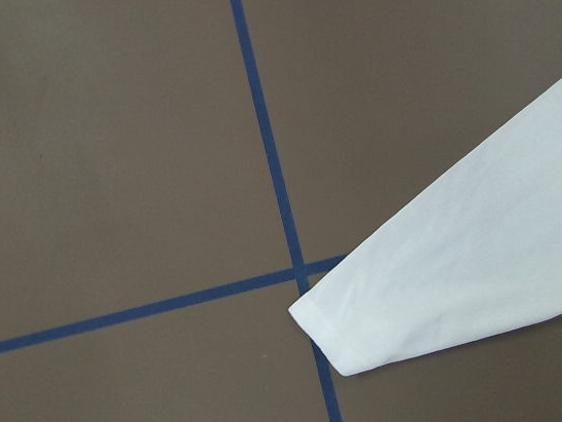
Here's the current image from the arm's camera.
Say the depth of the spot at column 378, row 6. ~40.9cm.
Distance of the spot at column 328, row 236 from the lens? ~39.8cm.
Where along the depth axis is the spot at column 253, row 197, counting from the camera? ~40.9cm.
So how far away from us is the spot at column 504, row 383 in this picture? ~36.6cm.
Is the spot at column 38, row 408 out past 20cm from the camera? Yes.
